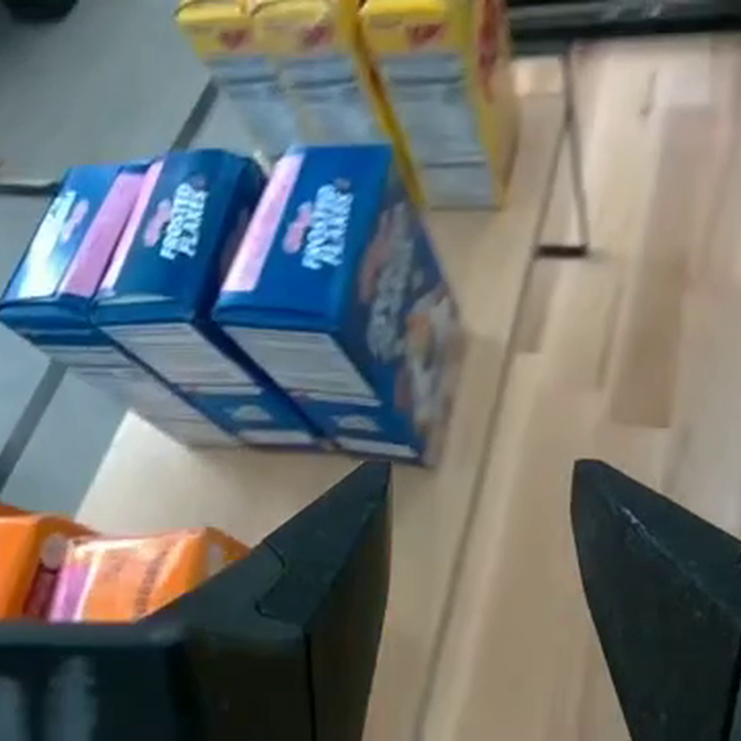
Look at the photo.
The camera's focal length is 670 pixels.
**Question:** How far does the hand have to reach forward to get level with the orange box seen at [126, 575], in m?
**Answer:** 0.043 m.

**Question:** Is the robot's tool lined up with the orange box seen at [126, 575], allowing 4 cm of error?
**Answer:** Nope.

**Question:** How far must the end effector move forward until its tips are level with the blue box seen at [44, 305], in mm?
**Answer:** 121 mm.

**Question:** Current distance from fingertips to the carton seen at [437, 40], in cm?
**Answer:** 22.0 cm.

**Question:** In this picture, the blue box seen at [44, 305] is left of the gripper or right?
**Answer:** Left.

